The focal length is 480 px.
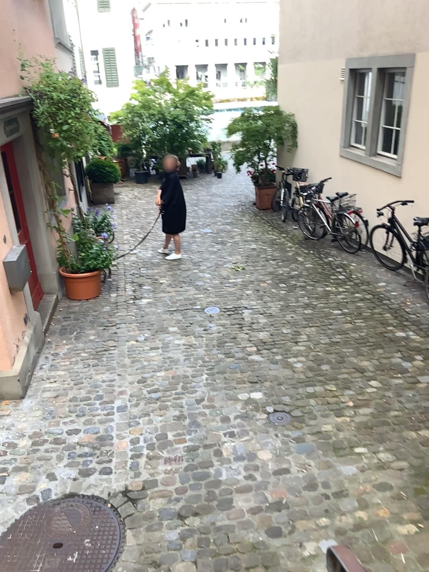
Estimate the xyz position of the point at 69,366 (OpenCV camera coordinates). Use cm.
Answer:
(-133, 80, 438)

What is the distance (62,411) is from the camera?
3.75 metres

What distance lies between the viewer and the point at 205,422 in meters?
3.58

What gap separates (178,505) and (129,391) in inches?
51.1

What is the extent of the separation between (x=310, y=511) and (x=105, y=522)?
3.93ft

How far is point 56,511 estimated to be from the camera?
2.87m

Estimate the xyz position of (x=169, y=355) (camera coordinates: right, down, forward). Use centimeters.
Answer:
(-42, 72, 455)

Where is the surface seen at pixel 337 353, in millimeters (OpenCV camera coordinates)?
(1171, 693, 4508)

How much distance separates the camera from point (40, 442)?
3.42 metres

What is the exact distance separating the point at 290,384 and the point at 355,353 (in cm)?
85

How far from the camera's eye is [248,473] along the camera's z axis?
3080 mm

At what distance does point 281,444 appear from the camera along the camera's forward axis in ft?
10.9

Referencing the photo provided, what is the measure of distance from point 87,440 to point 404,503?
7.01ft

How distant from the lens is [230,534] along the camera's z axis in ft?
8.71

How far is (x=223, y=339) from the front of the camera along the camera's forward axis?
15.9ft

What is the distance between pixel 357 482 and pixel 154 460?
1326 mm

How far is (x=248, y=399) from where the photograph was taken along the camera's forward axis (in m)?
3.83
